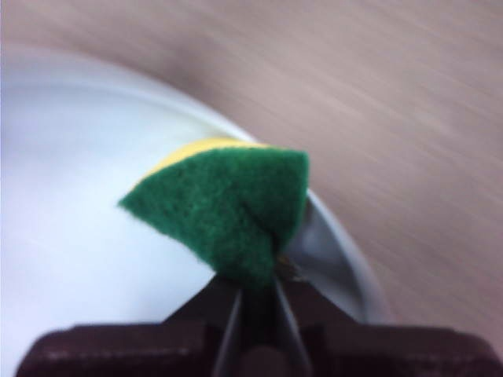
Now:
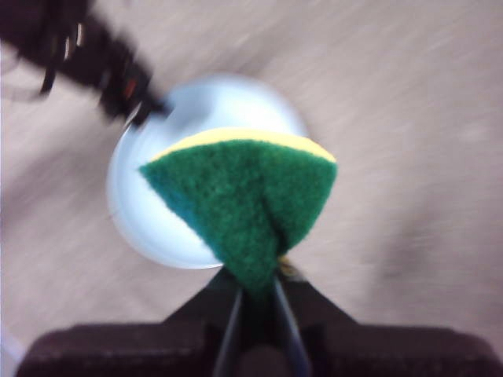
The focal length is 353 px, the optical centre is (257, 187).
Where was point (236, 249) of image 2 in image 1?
moved
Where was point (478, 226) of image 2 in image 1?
[444, 248]
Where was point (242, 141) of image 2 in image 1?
moved
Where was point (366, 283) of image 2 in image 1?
hidden
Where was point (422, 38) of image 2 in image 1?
out of view
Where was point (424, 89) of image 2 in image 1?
[383, 62]
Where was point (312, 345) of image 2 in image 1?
on the gripper
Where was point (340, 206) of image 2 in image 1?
hidden
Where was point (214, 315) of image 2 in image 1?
on the gripper
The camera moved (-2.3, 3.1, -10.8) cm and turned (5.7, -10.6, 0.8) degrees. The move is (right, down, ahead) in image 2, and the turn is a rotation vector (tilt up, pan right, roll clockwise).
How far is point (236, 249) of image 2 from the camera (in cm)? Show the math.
Match in image 1: it moved, so can't triangulate
Estimated depth ≈ 10.0 cm
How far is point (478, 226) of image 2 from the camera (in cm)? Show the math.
Match in image 1: (444, 248)
Lens distortion: small
With the camera's turn undone = (444, 248) rotated by (-5.7, 10.6, -0.8) degrees = (545, 292)
Shift in x = 545 - 478 = 67 px
Pixels from centre = 545 - 257 = 288 px
Depth = (focal length × move right - pixels from centre × move ahead) / shift = (353 × (-2.3) - 288 × (-10.8)) / 67 = (-811.9 - (-3110.4)) / 67 = 2298.5 / 67 = 34.3 cm
